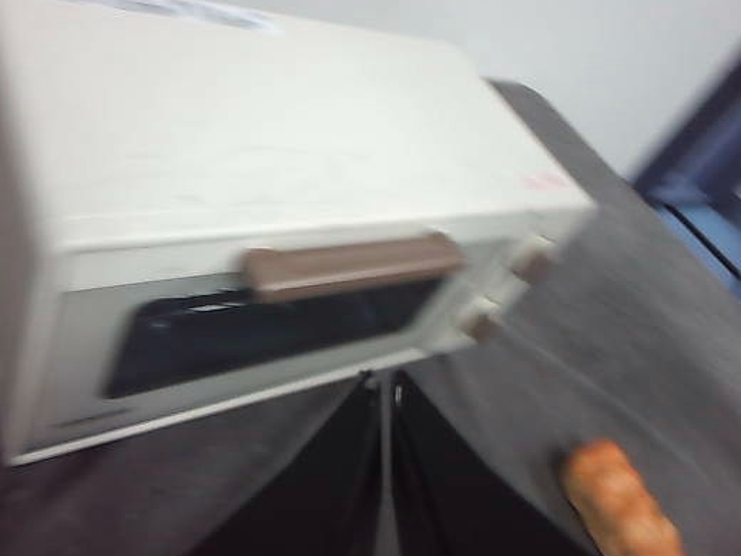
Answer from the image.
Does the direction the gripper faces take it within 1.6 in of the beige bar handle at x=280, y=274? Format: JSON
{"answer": false}
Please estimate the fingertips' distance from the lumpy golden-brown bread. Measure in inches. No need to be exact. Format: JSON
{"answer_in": 18}
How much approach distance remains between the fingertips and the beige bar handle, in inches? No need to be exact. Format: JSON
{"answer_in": 7}
